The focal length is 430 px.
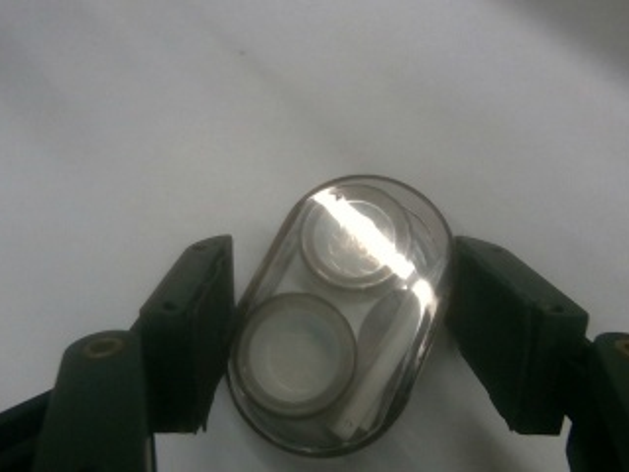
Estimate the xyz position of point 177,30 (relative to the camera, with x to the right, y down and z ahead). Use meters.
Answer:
(-0.046, -0.069, 0.142)

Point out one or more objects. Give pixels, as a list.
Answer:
- small clear case (339, 313)

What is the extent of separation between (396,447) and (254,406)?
35 millimetres

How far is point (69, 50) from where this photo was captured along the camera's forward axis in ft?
0.462

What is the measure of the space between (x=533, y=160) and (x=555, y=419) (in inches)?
3.06

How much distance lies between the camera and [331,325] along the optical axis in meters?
0.094

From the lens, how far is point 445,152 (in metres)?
0.124

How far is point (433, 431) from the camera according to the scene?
10.0 cm

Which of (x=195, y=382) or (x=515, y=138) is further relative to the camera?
(x=515, y=138)

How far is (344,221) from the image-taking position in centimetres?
8.8

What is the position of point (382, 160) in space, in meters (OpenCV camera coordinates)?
(0.019, -0.022, 0.124)

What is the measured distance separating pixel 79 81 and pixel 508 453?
161mm

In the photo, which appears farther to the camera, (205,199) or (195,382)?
(205,199)

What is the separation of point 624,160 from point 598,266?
0.110ft

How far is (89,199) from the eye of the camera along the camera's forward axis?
4.80 inches

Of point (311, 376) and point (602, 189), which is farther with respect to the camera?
point (602, 189)

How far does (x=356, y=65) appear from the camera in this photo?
0.135 m

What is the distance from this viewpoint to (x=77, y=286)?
11.4 centimetres
